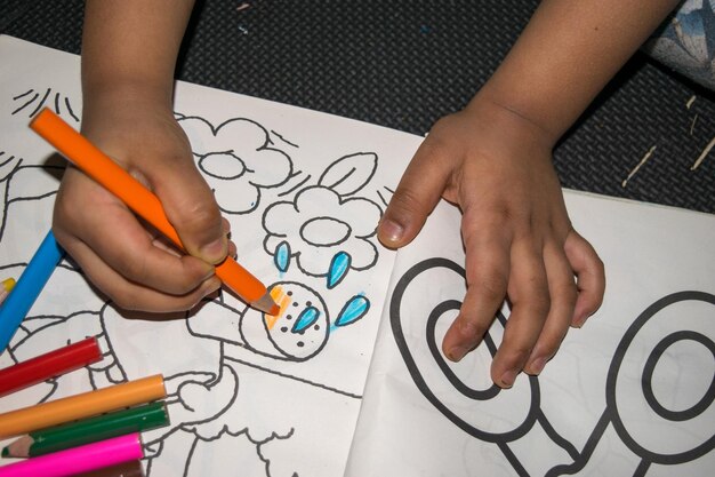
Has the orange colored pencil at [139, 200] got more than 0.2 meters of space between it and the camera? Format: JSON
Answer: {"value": true}
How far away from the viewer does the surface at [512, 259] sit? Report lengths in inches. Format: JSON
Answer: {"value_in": 17.6}
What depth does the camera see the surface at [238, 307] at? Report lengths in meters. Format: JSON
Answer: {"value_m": 0.438}
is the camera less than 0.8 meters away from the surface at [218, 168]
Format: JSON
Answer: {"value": true}
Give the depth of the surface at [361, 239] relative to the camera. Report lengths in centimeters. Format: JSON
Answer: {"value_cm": 45.3}
